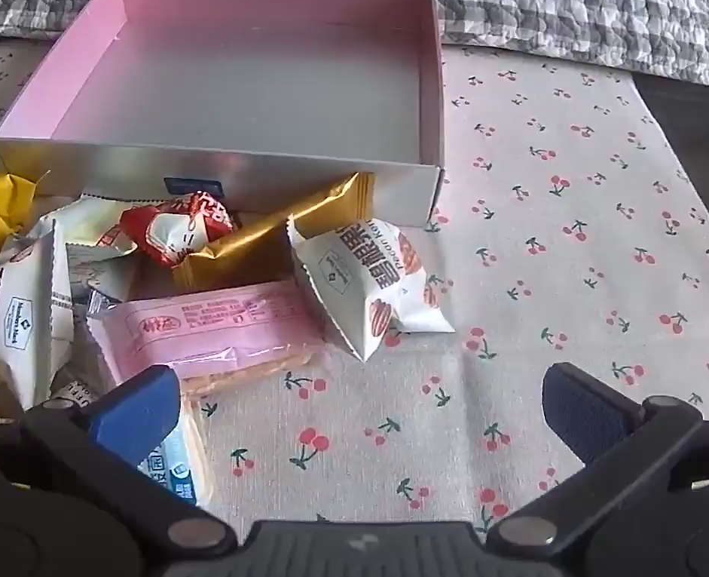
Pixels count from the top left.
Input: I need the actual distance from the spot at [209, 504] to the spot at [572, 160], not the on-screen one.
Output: 28.8 cm.
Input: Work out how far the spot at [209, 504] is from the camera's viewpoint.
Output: 20.4 cm.
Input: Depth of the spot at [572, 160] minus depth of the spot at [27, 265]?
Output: 13.9 cm.
